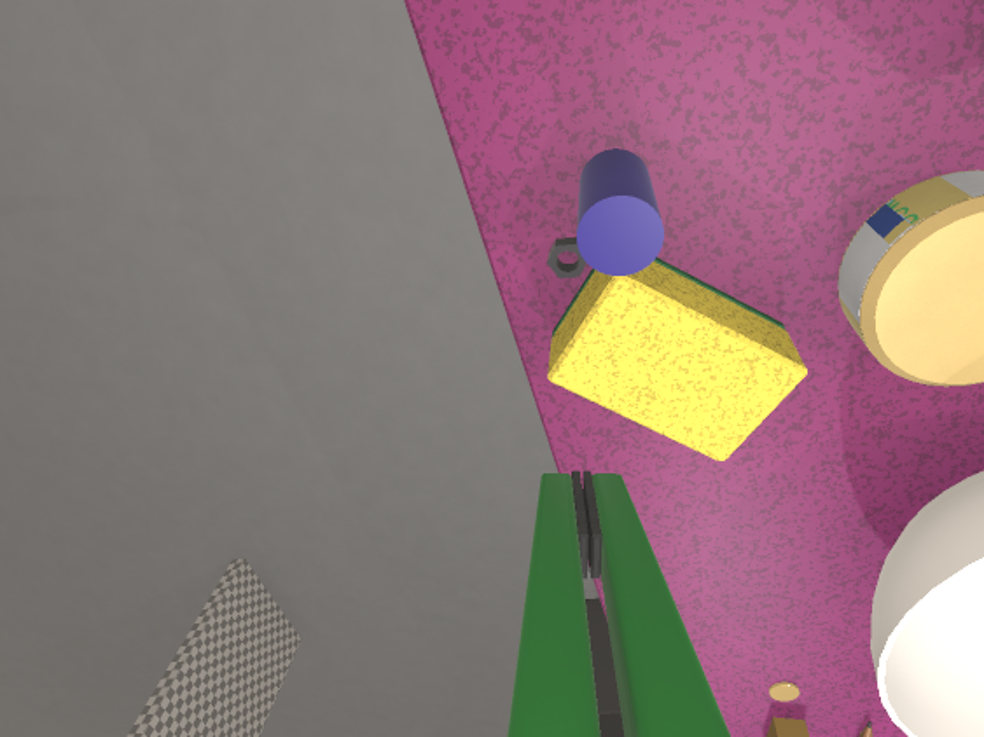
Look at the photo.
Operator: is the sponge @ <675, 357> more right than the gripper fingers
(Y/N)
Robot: Y
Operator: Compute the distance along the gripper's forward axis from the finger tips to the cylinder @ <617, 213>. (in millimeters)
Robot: Approx. 87 mm.
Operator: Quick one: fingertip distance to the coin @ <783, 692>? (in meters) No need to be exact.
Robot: That's about 0.40 m.
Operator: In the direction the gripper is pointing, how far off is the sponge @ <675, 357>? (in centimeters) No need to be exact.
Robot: I'd say 12 cm.
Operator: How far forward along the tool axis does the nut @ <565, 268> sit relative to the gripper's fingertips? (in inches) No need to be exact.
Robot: Looks like 6 in.
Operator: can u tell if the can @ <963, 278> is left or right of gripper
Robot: I'd say right.
